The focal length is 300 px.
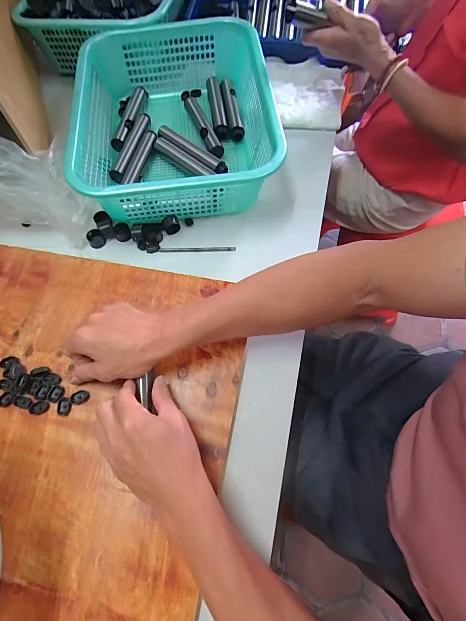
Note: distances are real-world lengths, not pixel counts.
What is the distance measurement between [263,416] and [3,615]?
324 millimetres

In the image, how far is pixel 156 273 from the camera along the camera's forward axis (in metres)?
0.434

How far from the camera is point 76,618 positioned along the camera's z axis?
0.255 meters

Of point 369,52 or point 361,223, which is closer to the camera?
point 369,52

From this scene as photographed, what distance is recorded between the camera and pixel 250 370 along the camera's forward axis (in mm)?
379

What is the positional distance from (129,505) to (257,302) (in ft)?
0.842

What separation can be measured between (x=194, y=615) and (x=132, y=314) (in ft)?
1.012

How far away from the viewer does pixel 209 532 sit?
0.802 feet

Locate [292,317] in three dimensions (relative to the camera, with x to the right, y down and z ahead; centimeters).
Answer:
(6.2, 1.0, 33.6)

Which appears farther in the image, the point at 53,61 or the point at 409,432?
the point at 53,61

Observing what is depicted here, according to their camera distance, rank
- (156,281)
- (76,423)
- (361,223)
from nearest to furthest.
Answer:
(76,423) → (156,281) → (361,223)

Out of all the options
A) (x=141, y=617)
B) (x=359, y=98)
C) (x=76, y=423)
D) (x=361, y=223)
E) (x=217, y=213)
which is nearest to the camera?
(x=141, y=617)

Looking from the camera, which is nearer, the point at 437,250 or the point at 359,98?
the point at 437,250

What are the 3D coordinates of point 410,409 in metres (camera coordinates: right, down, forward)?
(0.242, 0.140, 0.431)

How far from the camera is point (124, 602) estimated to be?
26.3 centimetres

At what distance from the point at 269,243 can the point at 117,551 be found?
447 millimetres

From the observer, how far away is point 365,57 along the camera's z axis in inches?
19.94

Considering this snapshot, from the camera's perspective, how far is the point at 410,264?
291 millimetres

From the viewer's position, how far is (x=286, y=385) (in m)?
0.377

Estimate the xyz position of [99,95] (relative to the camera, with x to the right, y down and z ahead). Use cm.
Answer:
(-23.8, -37.5, 53.5)

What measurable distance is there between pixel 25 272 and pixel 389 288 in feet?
1.557

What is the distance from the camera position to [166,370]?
0.370 metres

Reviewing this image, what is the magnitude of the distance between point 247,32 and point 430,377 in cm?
61.4
